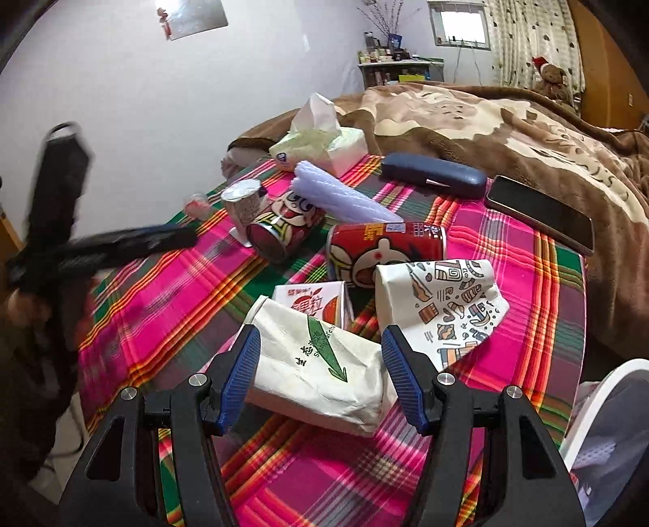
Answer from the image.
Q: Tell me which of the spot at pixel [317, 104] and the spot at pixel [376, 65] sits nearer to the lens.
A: the spot at pixel [317, 104]
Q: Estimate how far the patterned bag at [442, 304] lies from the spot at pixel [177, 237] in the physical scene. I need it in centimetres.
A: 19.3 cm
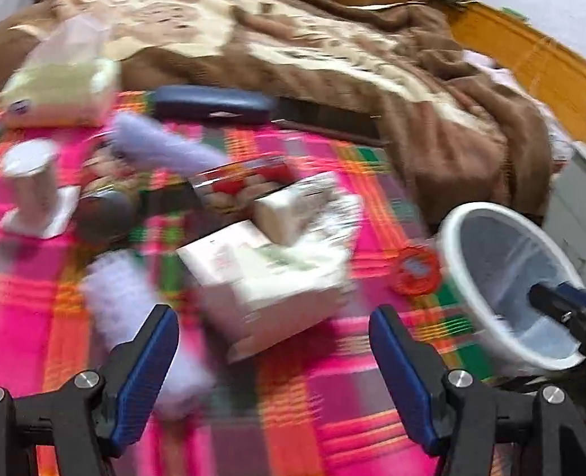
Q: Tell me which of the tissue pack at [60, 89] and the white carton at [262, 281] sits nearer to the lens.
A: the white carton
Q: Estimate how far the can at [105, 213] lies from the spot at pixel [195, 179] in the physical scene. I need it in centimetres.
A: 7.2 cm
